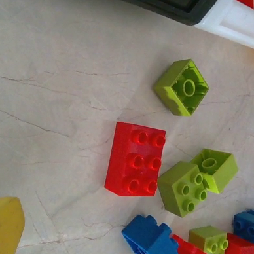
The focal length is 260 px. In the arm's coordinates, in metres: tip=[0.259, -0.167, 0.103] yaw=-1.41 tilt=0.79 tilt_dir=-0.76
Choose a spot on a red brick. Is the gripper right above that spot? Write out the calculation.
Red brick: pixel (135, 159)
Spot straight below the gripper: (55, 168)
Error right in the image ≈ 0.046 m
Error up in the image ≈ 0.003 m
Image right, in the arm's axes = (cos(yaw), sin(yaw)) = (cos(-1.41), sin(-1.41)) = (0.160, -0.987)
Image up, in the arm's axes = (-sin(yaw), cos(yaw)) = (0.987, 0.160)
Move = error right × image right + error up × image up = 0.046 × (0.160, -0.987) + 0.003 × (0.987, 0.160) = (0.010, -0.045) m
Goal = tip + move = (0.259, -0.167) + (0.010, -0.045) = (0.269, -0.212) m
Distance to move = √(0.010² + (-0.045)²) = 0.046 m
Lined up (within 0.02 m)? 0.046 ≥ 0.02, so no
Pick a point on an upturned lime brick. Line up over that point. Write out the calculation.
Upturned lime brick: pixel (182, 87)
Spot straight below the gripper: (55, 168)
Error right in the image ≈ 0.087 m
Error up in the image ≈ 0.052 m
Image right, in the arm's axes = (cos(yaw), sin(yaw)) = (cos(-1.41), sin(-1.41)) = (0.160, -0.987)
Image up, in the arm's axes = (-sin(yaw), cos(yaw)) = (0.987, 0.160)
Move = error right × image right + error up × image up = 0.087 × (0.160, -0.987) + 0.052 × (0.987, 0.160) = (0.065, -0.078) m
Goal = tip + move = (0.259, -0.167) + (0.065, -0.078) = (0.324, -0.245) m
Distance to move = √(0.065² + (-0.078)²) = 0.102 m
Lined up before the move (within 0.02 m)? 0.102 ≥ 0.02, so no
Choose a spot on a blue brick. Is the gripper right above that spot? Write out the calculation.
Blue brick: pixel (148, 241)
Spot straight below the gripper: (55, 168)
Error right in the image ≈ 0.053 m
Error up in the image ≈ -0.054 m
Image right, in the arm's axes = (cos(yaw), sin(yaw)) = (cos(-1.41), sin(-1.41)) = (0.160, -0.987)
Image up, in the arm's axes = (-sin(yaw), cos(yaw)) = (0.987, 0.160)
Move = error right × image right + error up × image up = 0.053 × (0.160, -0.987) + (-0.054) × (0.987, 0.160) = (-0.045, -0.061) m
Goal = tip + move = (0.259, -0.167) + (-0.045, -0.061) = (0.214, -0.228) m
Distance to move = √((-0.045)² + (-0.061)²) = 0.076 m
Lined up (within 0.02 m)? 0.076 ≥ 0.02, so no
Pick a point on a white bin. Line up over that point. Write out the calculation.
White bin: pixel (243, 20)
Spot straight below the gripper: (55, 168)
Error right in the image ≈ 0.133 m
Error up in the image ≈ 0.106 m
Image right, in the arm's axes = (cos(yaw), sin(yaw)) = (cos(-1.41), sin(-1.41)) = (0.160, -0.987)
Image up, in the arm's axes = (-sin(yaw), cos(yaw)) = (0.987, 0.160)
Move = error right × image right + error up × image up = 0.133 × (0.160, -0.987) + 0.106 × (0.987, 0.160) = (0.126, -0.114) m
Goal = tip + move = (0.259, -0.167) + (0.126, -0.114) = (0.385, -0.281) m
Distance to move = √(0.126² + (-0.114)²) = 0.170 m
Lined up before the move (within 0.02 m)? 0.170 ≥ 0.02, so no
